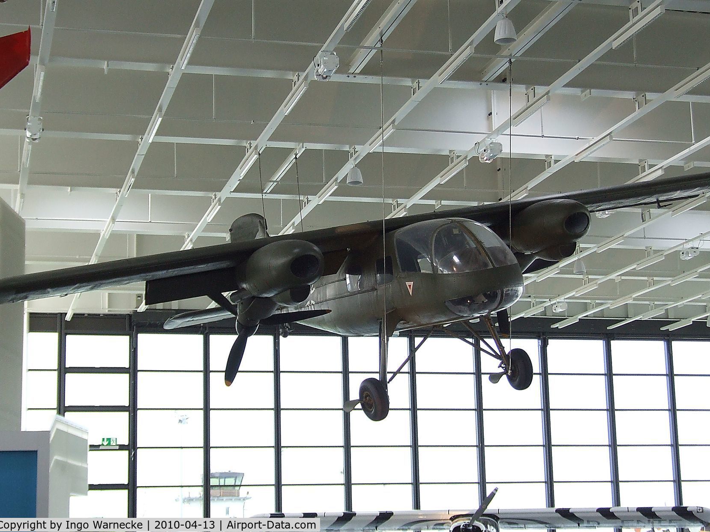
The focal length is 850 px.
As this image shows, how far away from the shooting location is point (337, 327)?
7926 mm

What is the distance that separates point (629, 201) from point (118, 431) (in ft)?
43.5

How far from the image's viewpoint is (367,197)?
12.2m

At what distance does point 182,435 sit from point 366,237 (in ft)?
39.8

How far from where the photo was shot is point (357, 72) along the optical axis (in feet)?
27.4

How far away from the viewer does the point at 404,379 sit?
2011cm

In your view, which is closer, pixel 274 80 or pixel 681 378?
pixel 274 80

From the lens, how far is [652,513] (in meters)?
15.7

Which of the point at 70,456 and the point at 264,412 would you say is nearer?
the point at 70,456

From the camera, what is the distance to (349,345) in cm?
2006

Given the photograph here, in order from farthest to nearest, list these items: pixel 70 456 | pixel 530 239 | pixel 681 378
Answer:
pixel 681 378 → pixel 530 239 → pixel 70 456

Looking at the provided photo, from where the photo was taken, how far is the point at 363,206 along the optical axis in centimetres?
1405

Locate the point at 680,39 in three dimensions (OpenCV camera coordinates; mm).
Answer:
(3369, -2348, 8778)

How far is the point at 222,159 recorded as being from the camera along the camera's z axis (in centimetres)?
1165

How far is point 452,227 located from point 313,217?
23.6 ft

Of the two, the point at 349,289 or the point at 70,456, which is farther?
the point at 349,289

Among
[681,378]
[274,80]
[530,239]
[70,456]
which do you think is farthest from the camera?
[681,378]

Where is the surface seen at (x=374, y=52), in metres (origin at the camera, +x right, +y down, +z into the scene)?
(0.19, -2.04, 8.08)

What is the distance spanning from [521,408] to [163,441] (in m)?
8.50

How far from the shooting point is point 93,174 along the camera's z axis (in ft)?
36.5

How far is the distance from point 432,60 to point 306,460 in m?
12.5

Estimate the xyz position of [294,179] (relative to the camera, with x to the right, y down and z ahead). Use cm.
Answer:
(-87, -123, 1208)

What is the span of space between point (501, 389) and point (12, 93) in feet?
47.6
